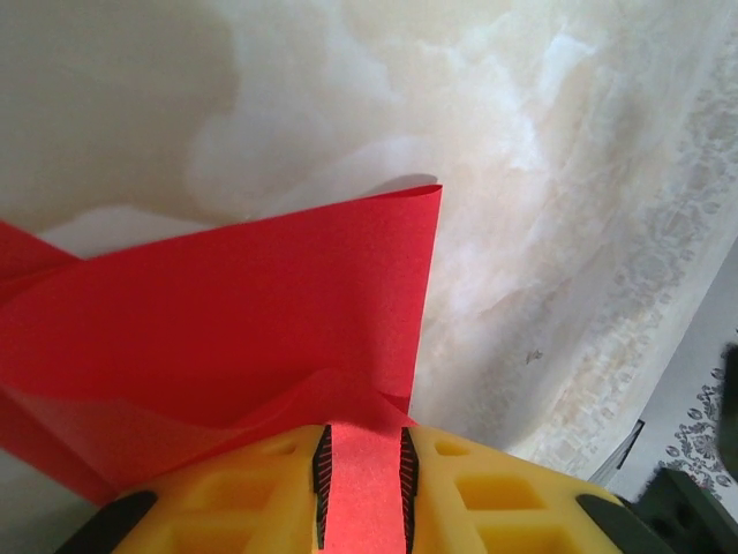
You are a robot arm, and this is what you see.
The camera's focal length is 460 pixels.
The z-distance from the camera to point (532, 492) is 0.067 metres.
Relative to point (233, 367), point (647, 81) is further back by 0.066 metres.
In this image, the depth of point (564, 483) is roughly 0.067 metres.
Point (431, 329) has a depth from the camera of 0.107 metres.
The camera is separated from point (707, 361) by 0.528 metres.
